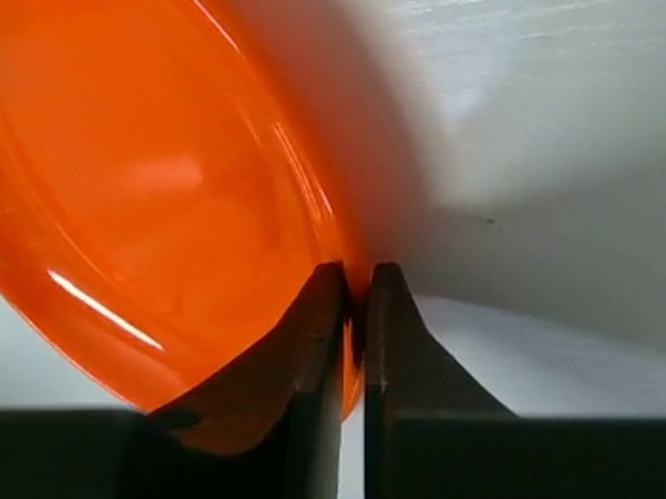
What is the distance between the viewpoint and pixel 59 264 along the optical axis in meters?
0.215

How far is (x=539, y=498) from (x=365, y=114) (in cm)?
10.2

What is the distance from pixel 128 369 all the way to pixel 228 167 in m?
0.087

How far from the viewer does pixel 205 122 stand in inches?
5.81

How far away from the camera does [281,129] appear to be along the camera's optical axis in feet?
0.431

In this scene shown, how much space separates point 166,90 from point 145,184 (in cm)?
3.2

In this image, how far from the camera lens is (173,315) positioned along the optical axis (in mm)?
200

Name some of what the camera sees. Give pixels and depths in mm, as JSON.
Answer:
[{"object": "glossy orange round plate", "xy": [92, 154], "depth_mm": 178}]

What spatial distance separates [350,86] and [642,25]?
1.98 inches

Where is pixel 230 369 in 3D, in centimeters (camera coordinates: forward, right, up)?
(9.4, -1.2, -1.4)

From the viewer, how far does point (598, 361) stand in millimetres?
130

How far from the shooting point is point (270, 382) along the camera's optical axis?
8.8cm

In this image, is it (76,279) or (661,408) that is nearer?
(661,408)

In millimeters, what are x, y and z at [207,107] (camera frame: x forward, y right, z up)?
(145, -24, 28)

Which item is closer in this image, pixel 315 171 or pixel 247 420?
pixel 247 420

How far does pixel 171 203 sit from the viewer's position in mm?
172

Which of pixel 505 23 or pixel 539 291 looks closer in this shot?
pixel 505 23

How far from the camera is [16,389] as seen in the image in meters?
0.329
